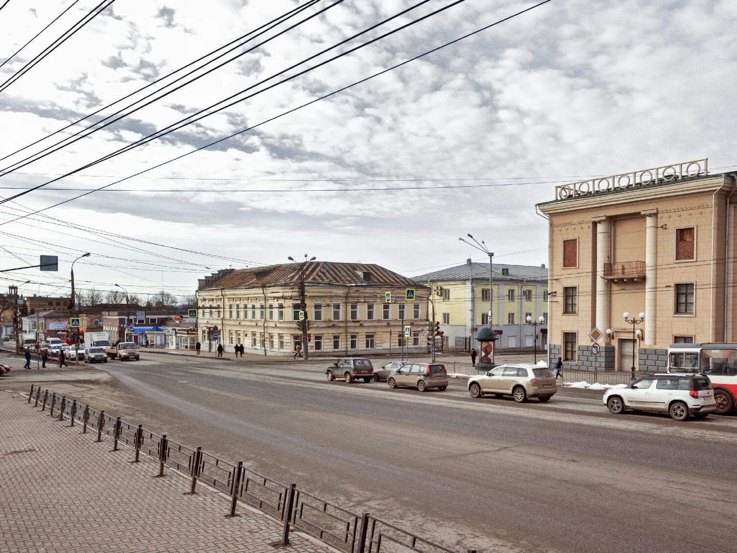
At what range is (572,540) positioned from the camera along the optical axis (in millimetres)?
8187

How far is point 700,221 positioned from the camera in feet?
109

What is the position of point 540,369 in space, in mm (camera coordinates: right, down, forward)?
(7207, 3918, 24938)

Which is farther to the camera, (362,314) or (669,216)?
(362,314)

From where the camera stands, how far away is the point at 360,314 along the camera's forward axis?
64.0m

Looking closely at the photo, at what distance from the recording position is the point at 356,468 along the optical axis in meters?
12.6

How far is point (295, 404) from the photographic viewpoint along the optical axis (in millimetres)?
23530

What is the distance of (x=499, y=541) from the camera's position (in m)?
8.27

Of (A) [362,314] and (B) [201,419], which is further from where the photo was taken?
(A) [362,314]

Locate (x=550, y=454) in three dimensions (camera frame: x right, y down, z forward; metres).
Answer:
(4.21, 4.11, 13.74)

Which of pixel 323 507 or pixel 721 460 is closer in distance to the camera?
pixel 323 507

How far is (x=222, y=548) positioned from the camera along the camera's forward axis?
306 inches

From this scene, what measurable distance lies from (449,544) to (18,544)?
570cm

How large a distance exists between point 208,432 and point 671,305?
92.8 feet

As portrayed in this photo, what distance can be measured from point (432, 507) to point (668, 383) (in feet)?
45.1

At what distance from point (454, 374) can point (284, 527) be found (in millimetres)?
32687

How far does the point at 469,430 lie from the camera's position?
56.2 feet

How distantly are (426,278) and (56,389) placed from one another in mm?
51126

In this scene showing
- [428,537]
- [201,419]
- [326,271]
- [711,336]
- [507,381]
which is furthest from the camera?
[326,271]

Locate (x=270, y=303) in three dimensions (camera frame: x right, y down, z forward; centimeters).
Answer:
(-1034, 288, 6378)

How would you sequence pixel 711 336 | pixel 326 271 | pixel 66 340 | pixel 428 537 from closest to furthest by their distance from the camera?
pixel 428 537, pixel 711 336, pixel 326 271, pixel 66 340

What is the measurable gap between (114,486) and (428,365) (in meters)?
20.9

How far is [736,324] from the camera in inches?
1273
